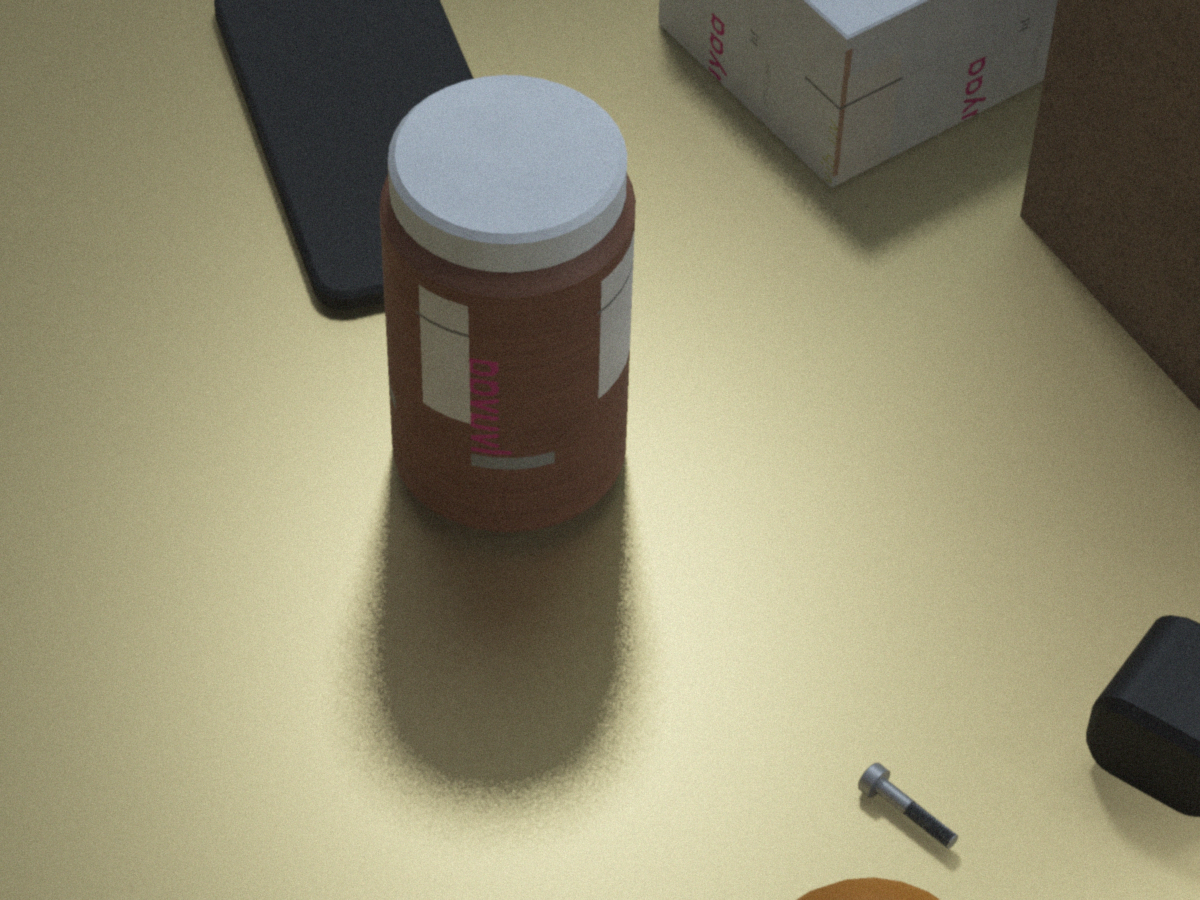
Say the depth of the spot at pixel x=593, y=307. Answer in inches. I'd say 33.9 in.
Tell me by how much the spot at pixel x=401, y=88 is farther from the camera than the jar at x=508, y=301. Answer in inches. About 7.7 in.
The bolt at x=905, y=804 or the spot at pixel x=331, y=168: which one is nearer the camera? The bolt at x=905, y=804 is closest.
